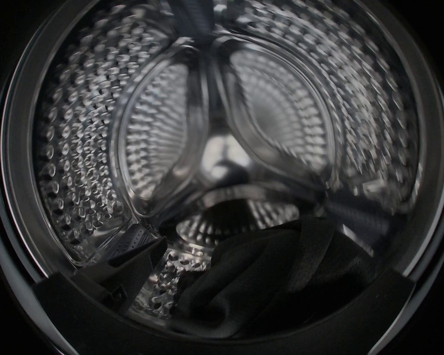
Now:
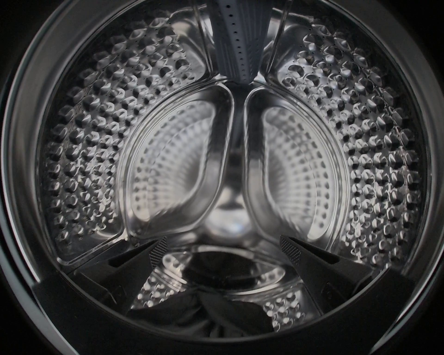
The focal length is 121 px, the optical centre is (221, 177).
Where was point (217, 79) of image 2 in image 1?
[181, 42]
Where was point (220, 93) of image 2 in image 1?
[188, 54]
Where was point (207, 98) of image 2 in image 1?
[176, 61]
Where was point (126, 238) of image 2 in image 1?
[137, 221]
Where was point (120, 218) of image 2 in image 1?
[125, 205]
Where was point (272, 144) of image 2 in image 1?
[250, 85]
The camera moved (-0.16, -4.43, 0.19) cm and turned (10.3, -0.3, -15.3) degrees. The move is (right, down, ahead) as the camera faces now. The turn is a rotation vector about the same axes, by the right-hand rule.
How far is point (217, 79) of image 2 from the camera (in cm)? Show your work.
Match in image 1: (181, 42)
Lens distortion: too large to triangulate
Depth ≈ 16.7 cm
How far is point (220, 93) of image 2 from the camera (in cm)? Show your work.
Match in image 1: (188, 54)
Lens distortion: too large to triangulate
Depth ≈ 17.0 cm
